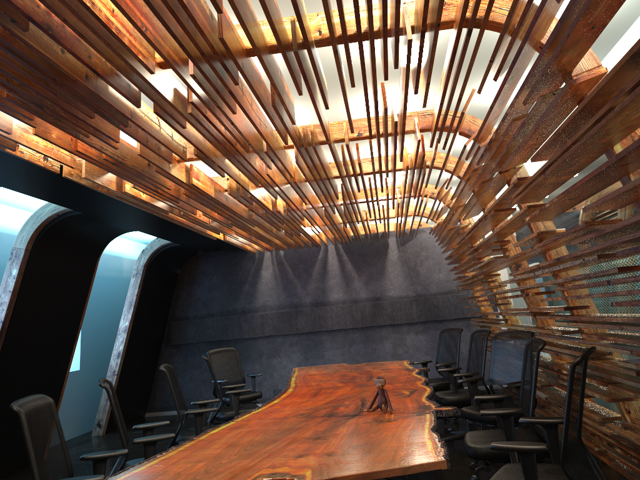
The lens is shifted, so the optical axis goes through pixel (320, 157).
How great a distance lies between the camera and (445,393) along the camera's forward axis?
20.5ft

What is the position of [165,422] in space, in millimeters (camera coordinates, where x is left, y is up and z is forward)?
(1285, -2206, 4574)

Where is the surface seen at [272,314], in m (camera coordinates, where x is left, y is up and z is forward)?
(0.95, -3.11, 10.89)

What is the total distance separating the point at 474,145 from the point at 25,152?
3615 mm

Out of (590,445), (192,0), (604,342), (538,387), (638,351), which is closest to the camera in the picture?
(192,0)

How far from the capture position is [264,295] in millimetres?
11034

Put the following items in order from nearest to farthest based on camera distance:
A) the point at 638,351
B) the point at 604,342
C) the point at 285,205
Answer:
the point at 638,351 → the point at 604,342 → the point at 285,205

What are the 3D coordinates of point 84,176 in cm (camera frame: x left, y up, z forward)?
(209, -17, 487)

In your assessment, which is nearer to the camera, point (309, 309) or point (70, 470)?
point (70, 470)

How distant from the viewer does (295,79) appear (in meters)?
3.31

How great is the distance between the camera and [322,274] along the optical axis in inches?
433

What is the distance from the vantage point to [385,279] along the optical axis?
1083 cm

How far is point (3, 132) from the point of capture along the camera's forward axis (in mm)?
3752

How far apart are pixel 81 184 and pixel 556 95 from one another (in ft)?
13.7

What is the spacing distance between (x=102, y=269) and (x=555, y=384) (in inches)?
335

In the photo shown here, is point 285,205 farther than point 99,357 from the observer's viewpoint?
No

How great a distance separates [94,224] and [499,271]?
7327mm

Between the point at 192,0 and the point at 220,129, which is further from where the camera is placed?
the point at 220,129

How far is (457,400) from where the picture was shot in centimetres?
591

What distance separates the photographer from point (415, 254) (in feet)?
35.7

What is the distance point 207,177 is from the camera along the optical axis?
5928 mm

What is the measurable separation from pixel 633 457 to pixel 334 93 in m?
3.68

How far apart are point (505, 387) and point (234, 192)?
3.34m
